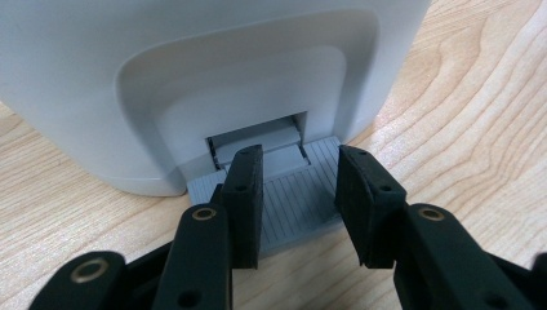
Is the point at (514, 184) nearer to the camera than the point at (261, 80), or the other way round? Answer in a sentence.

The point at (261, 80) and the point at (514, 184) differ in depth, and the closer of them is the point at (261, 80).

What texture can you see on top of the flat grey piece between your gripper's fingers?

It has parallel raised ridges running along it.

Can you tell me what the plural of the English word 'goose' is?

The plural of 'goose' is 'geese'.

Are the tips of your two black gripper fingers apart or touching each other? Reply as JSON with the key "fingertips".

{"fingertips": "apart"}

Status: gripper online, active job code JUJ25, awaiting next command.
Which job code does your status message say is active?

The active job code is JUJ25.

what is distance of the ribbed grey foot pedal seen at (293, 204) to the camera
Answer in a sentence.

The estimated depth of the ribbed grey foot pedal seen at (293, 204) from the camera is 97 mm.

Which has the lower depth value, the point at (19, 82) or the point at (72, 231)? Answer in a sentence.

Looking at the point at (19, 82) and the point at (72, 231), the camera sits closer to the point at (19, 82).

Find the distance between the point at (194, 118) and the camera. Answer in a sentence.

Relative to the camera, the point at (194, 118) sits at a depth of 90 mm.

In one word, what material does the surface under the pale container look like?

Wood

